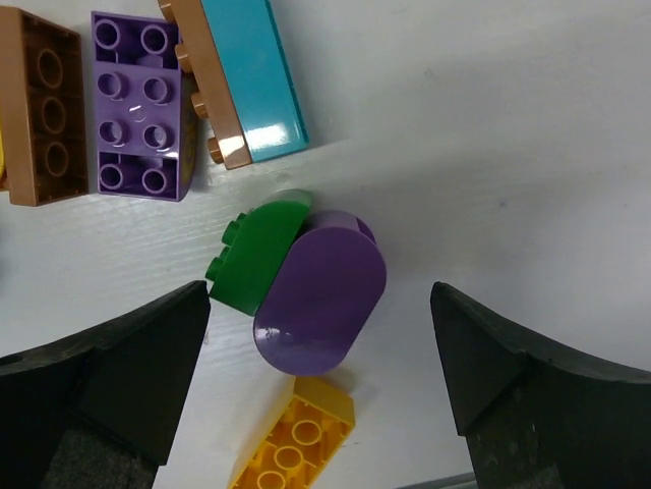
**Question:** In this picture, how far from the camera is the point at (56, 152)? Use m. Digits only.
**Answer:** 0.151

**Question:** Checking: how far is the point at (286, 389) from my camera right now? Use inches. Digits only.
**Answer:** 7.4

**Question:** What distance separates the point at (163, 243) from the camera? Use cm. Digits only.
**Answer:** 17.5

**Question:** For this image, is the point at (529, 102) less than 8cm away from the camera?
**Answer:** No.

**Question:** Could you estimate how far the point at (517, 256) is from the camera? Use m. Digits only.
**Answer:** 0.176

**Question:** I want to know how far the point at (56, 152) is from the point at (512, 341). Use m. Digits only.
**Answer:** 0.168

